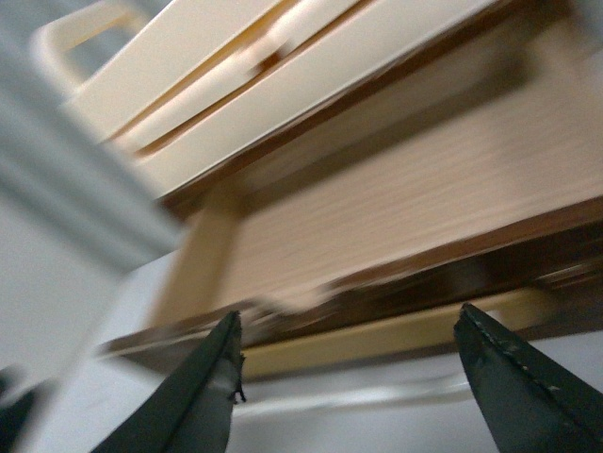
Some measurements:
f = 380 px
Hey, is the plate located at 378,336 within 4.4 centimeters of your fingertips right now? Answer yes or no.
no
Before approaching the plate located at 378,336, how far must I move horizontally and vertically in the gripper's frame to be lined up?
right 2.8 centimeters / down 6.4 centimeters
